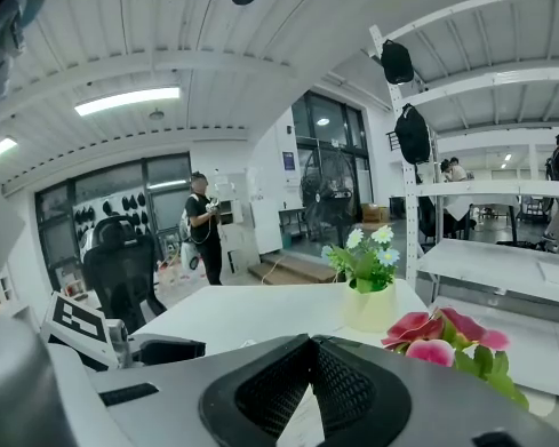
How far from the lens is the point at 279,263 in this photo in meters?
2.749

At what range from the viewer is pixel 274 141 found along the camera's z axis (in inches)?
154.17

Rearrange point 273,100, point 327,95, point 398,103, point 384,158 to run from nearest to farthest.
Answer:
point 398,103, point 273,100, point 327,95, point 384,158

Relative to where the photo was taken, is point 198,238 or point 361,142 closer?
point 198,238

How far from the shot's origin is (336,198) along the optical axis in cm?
121.1

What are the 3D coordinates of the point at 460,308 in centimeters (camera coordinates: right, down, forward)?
(120.8, 53.7, 68.7)

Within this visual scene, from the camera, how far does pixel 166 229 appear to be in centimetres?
317.5

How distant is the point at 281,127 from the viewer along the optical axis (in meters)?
3.986

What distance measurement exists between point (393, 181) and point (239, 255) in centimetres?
613.2

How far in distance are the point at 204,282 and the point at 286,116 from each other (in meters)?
4.068

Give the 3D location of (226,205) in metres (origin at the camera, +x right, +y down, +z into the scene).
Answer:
(-0.910, -0.324, 3.025)

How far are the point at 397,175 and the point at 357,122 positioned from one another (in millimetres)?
2460

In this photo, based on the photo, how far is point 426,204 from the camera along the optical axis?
1445 millimetres

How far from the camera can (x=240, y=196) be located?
3126 millimetres

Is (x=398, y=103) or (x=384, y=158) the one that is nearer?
(x=398, y=103)

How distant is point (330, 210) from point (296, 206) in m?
2.920

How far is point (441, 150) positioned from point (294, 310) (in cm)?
605.8

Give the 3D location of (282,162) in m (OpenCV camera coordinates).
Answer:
(0.057, -1.411, 4.010)

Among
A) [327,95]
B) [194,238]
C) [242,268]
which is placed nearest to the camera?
[194,238]

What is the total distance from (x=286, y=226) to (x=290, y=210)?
38.0 cm

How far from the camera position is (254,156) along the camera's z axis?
3685 millimetres

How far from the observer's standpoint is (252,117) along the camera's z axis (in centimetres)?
305.5

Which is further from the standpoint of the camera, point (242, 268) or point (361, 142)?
point (361, 142)
